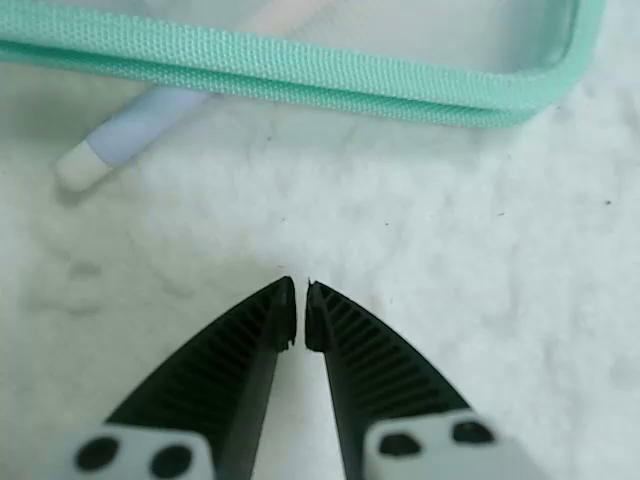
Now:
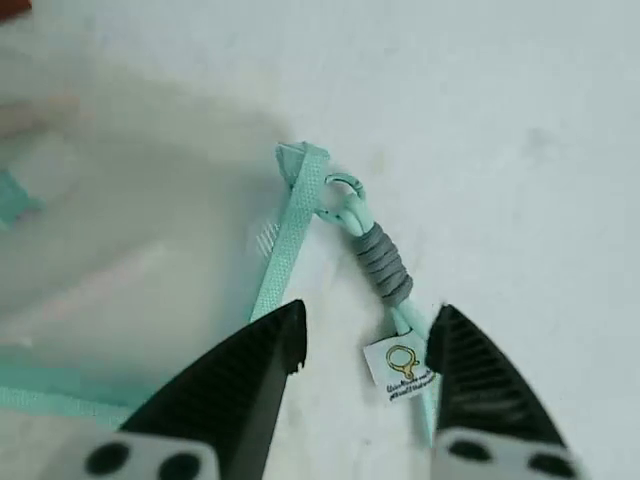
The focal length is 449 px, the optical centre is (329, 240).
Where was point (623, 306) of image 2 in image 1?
out of view
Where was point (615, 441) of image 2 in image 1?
out of view
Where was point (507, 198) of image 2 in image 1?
out of view
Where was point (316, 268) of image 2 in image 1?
out of view
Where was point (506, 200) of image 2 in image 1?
out of view
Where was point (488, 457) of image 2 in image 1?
on the gripper
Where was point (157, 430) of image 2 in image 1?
on the gripper
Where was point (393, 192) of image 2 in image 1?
out of view
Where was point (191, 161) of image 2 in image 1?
out of view
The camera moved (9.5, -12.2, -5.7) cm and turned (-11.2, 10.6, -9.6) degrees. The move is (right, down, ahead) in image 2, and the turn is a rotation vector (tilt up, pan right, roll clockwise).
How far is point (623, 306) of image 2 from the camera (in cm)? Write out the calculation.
Match in image 1: out of view, so can't triangulate
Depth by eye ≈ 23.8 cm
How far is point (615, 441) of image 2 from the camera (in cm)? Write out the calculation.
Match in image 1: out of view, so can't triangulate
Depth by eye ≈ 24.1 cm
